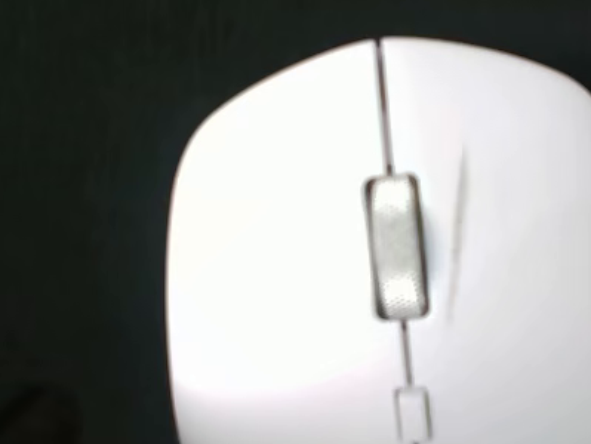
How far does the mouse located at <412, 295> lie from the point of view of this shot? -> Roughly 8.7 cm.
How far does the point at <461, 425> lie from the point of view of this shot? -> Roughly 8.7 cm.
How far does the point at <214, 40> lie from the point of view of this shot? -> Roughly 12.1 cm.
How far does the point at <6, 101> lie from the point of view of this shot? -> Roughly 12.7 cm.
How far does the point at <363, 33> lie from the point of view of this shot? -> Roughly 11.8 cm.
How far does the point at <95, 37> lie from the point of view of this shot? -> Roughly 12.2 cm.
